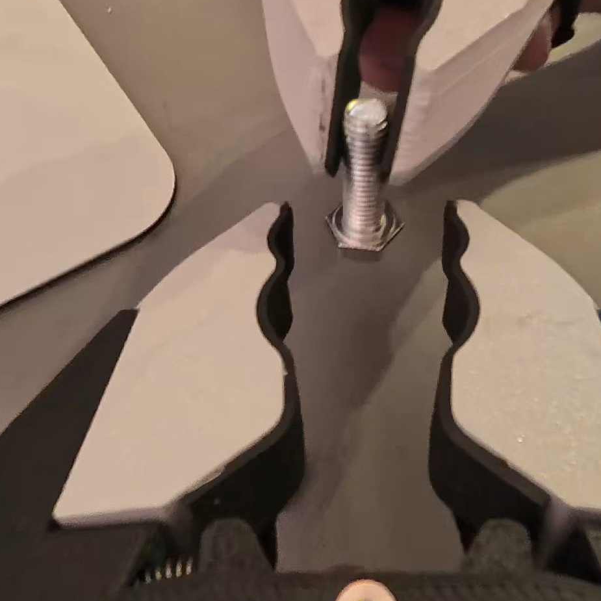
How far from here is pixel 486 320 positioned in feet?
0.28

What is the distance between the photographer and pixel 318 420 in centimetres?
19.1

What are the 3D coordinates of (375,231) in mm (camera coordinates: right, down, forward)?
(18, -16, 119)

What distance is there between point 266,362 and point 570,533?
4.7cm

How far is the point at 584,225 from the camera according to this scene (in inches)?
8.70

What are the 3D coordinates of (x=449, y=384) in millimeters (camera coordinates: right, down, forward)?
(23, 12, 76)

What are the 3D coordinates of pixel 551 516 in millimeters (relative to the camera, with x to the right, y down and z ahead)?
(30, 25, 61)

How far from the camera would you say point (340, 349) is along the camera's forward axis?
0.20 m

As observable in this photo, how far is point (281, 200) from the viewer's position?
8.87 inches

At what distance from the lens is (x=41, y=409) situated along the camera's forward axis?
0.08m

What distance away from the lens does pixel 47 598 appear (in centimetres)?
6.1

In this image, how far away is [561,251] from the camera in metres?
0.22

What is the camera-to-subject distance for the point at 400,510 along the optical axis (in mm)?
179
